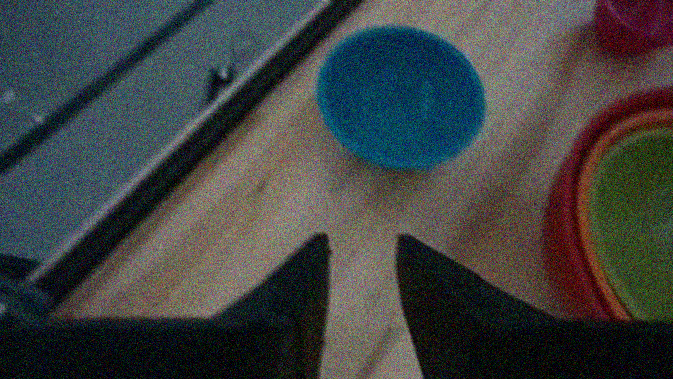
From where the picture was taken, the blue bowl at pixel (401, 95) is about 0.370 meters away.
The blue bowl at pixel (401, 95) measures 0.155 meters across.
